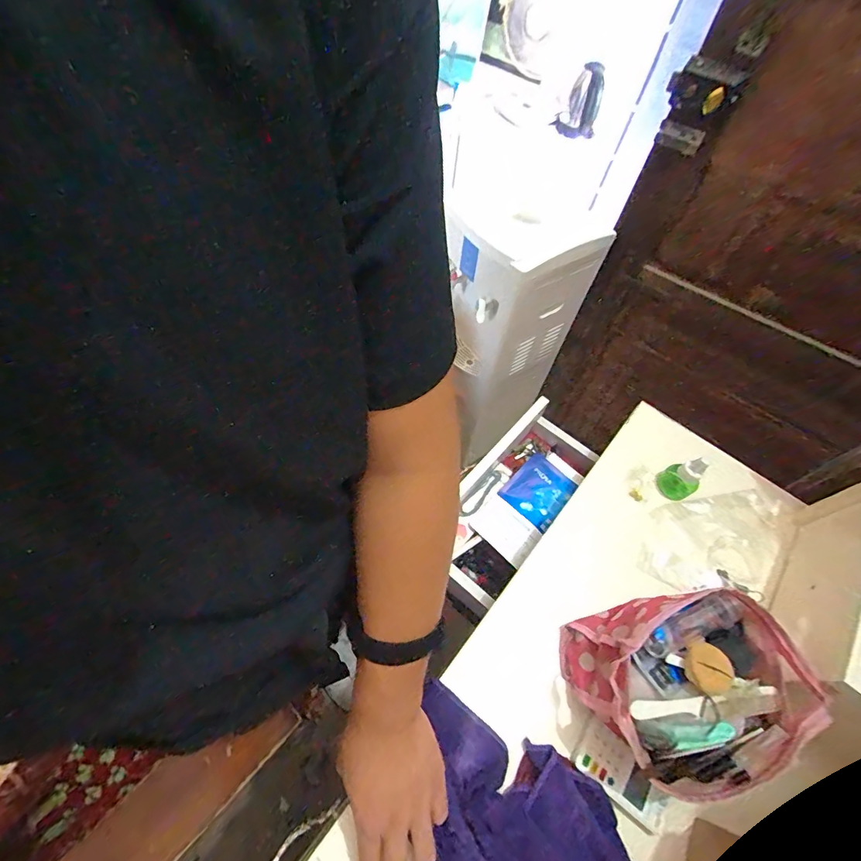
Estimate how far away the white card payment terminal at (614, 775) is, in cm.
41.2
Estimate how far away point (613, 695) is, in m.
0.377
